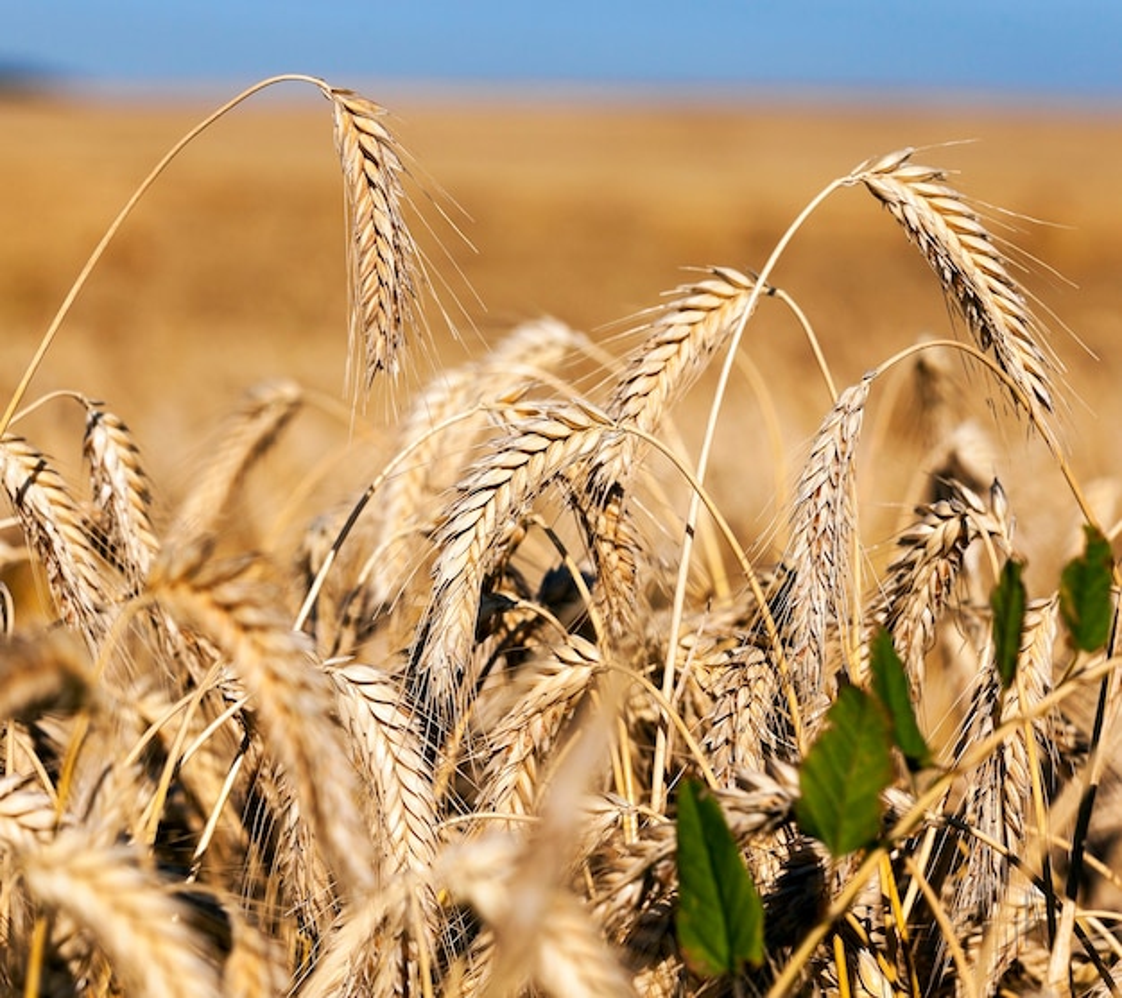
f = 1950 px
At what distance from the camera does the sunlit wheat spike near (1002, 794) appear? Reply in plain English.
The depth is 543 mm.
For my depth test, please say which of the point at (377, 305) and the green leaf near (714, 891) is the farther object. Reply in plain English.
The point at (377, 305) is the farther one.
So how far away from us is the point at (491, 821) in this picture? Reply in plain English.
Around 545 mm.
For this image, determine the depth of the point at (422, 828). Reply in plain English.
Close to 503 mm.
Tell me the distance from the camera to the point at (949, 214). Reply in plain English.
I'd estimate 562 mm.
